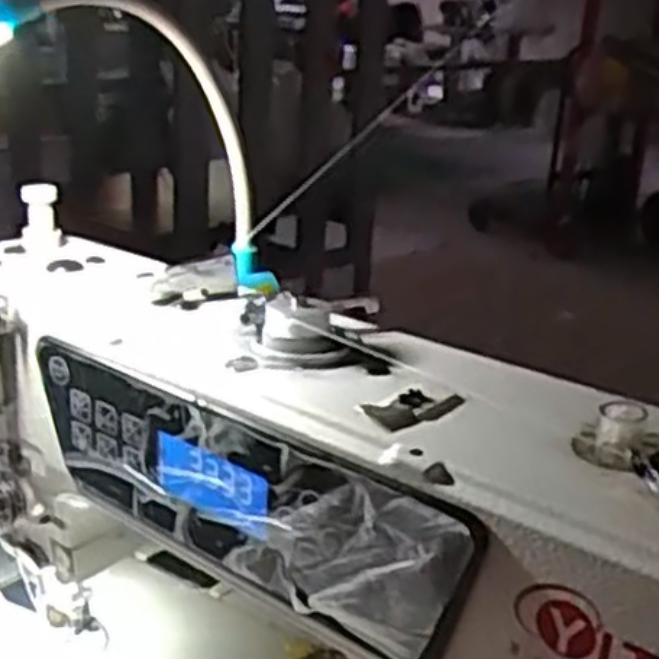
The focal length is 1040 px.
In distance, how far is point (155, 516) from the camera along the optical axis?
1.325 feet

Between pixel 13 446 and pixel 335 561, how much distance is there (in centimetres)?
19.8

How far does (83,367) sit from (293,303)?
0.294 ft

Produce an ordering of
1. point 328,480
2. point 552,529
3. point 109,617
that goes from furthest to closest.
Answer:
point 109,617, point 328,480, point 552,529

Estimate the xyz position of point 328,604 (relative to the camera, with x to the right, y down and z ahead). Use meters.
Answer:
(0.000, 0.092, 0.346)

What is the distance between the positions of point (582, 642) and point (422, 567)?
0.168 feet

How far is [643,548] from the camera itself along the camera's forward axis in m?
0.28

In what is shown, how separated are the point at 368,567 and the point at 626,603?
83mm

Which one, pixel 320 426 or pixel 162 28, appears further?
pixel 162 28

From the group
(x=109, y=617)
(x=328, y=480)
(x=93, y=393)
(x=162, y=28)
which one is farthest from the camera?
(x=109, y=617)

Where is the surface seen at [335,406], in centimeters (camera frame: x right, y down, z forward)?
(0.2, 2.6, 35.1)

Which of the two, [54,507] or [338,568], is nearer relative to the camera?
[338,568]

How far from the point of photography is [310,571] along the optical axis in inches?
13.79

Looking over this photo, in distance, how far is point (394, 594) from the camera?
1.061ft

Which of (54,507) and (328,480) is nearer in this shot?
(328,480)

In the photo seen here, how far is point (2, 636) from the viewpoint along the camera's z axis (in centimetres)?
56.2

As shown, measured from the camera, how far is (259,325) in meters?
0.40

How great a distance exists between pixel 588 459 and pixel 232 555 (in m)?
0.14

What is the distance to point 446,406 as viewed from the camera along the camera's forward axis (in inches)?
13.93

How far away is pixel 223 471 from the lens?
37.4cm

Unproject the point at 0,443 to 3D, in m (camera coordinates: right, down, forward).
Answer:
(-0.153, 0.053, 0.479)

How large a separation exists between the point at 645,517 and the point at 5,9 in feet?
0.93

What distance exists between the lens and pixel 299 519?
34.9 cm
